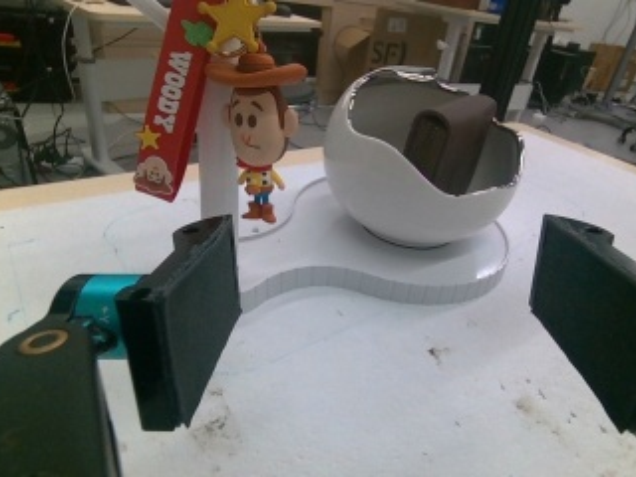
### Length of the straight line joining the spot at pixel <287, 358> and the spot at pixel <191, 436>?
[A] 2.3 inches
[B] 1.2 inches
A

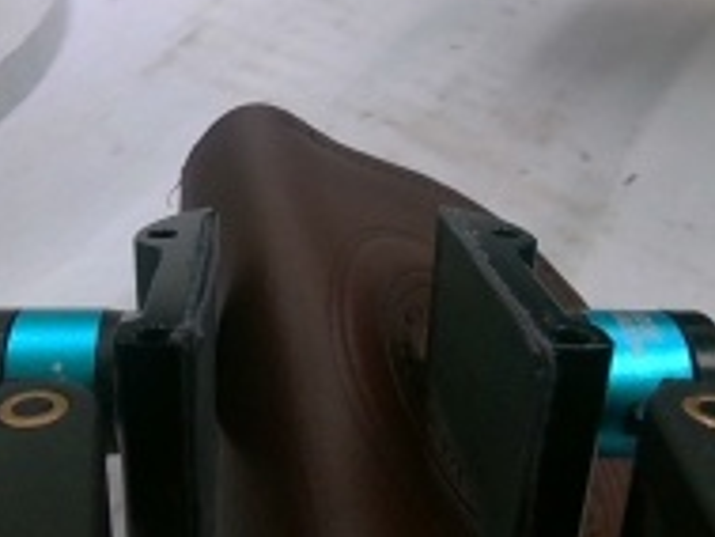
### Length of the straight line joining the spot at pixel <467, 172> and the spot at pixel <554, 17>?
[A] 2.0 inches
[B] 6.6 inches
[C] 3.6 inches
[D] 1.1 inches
C

